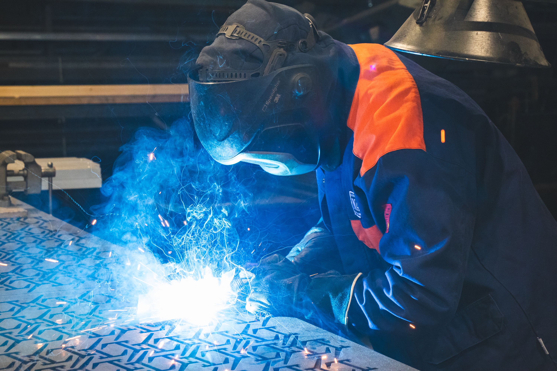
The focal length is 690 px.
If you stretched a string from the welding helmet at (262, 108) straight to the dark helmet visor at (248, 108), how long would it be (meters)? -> 0.03 metres.
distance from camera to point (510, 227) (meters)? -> 1.30 metres.
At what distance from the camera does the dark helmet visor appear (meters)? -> 1.38 metres.
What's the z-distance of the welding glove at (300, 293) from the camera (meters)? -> 1.39 metres.
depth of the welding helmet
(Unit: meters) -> 1.38 metres.
